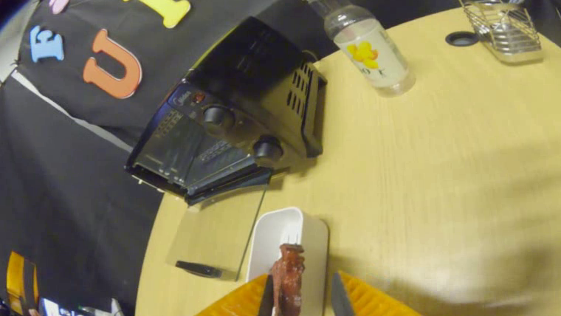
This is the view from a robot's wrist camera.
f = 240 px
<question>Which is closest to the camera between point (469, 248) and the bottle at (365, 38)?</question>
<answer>That would be point (469, 248).</answer>
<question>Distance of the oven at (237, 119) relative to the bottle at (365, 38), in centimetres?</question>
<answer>~17.3 centimetres</answer>
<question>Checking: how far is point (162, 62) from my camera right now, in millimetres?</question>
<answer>Approximately 630 millimetres.</answer>
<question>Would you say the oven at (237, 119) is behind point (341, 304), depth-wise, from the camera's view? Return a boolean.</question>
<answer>true</answer>
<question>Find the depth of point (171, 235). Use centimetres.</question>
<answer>60.9 centimetres, roughly.</answer>
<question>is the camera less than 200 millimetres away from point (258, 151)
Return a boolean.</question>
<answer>false</answer>
